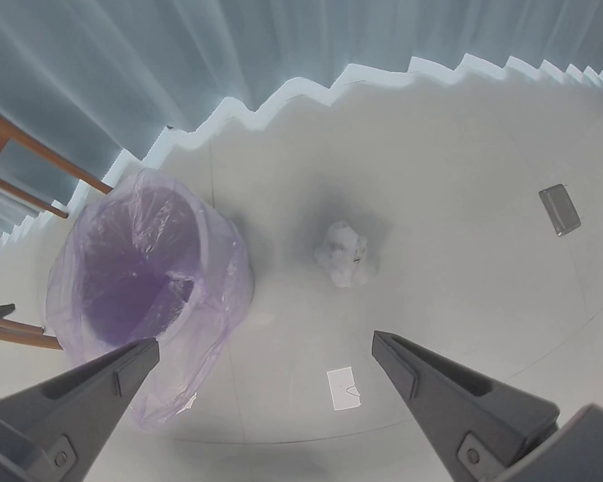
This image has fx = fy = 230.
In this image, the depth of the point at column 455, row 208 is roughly 46 cm.
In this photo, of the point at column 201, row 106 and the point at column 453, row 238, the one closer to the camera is the point at column 453, row 238.
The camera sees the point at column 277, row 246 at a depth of 48 cm.
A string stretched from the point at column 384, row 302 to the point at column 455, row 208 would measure 25 cm.
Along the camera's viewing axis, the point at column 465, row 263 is 42 cm out.
